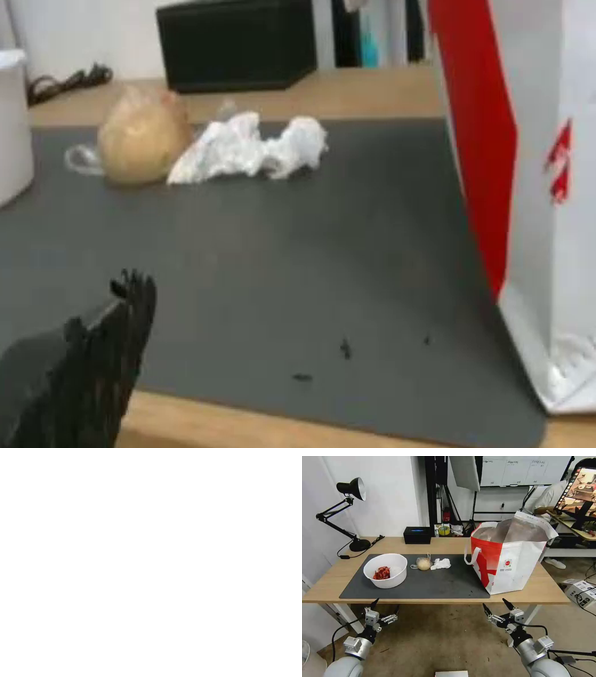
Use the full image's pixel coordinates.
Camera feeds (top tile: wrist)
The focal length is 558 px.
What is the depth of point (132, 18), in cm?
97.7
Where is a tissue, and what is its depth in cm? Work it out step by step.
Position in the image: (250, 149)
Edge pixels: (187, 150), (326, 141)
Size in the image = √((326 − 187)² + (150 − 141)²) = 139 px
Physical size ≈ 12.9 cm
Distance from the camera = focal length × physical size / size in the image = 558 × 12.9 / 139 = 51.8 cm
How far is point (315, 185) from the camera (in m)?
0.482
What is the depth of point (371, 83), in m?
0.742
